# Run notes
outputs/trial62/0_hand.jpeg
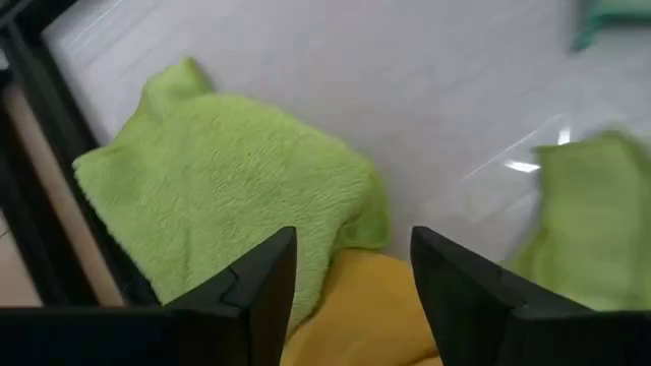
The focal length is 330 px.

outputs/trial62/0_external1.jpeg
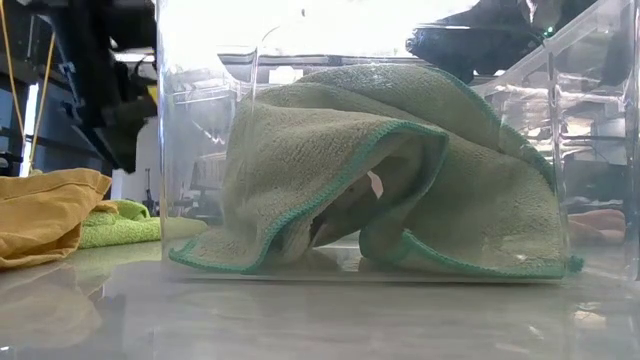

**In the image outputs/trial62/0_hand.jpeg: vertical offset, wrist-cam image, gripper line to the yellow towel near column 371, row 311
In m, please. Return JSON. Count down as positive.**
{"down_m": 0.057}

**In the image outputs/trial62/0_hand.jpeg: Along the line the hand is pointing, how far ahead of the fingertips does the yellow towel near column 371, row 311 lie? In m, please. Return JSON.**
{"answer_m": 0.033}

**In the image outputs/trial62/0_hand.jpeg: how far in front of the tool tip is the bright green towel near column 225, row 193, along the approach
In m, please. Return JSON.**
{"answer_m": 0.066}

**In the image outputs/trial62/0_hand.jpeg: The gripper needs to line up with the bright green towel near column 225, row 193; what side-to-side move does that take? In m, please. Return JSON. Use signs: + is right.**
{"right_m": -0.064}

